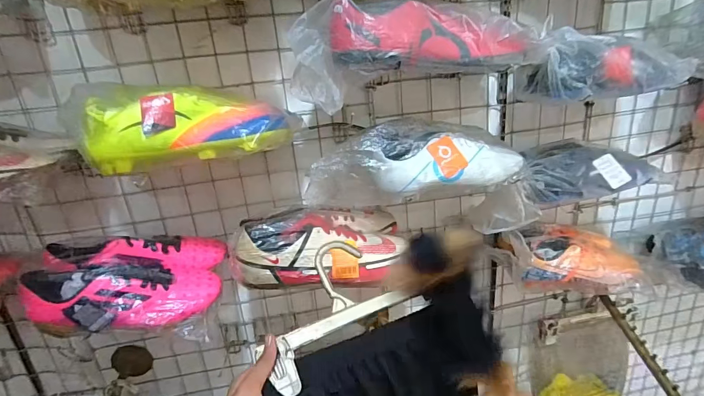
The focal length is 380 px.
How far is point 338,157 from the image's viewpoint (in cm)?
56.5

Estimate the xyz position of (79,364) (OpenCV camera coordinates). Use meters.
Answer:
(-0.528, 0.322, 0.737)

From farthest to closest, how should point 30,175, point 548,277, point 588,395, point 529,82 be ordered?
point 588,395 → point 548,277 → point 529,82 → point 30,175

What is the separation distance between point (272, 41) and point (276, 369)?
494mm

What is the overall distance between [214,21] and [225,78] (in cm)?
8.5

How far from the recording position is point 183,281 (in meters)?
0.574

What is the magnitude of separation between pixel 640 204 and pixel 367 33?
78.5cm

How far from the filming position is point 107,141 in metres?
0.470

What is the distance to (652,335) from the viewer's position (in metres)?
1.030

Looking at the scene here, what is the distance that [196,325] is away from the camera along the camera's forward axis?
21.16 inches

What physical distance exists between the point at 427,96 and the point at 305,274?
0.394m

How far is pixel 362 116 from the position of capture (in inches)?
26.86

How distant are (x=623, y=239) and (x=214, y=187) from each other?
0.907 metres

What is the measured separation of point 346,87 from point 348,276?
321 millimetres

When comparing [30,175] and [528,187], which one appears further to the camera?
[528,187]

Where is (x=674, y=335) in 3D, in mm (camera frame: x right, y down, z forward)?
(883, 376, 1043)

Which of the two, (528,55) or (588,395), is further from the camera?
(588,395)

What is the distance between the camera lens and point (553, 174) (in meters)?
0.628

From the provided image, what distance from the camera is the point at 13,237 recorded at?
0.636 metres

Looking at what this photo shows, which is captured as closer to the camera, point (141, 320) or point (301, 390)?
point (301, 390)

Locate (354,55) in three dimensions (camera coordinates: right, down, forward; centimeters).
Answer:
(0.3, -17.7, 47.3)

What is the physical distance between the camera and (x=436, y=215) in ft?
2.557

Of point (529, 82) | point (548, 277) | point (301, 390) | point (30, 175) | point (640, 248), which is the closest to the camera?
point (301, 390)
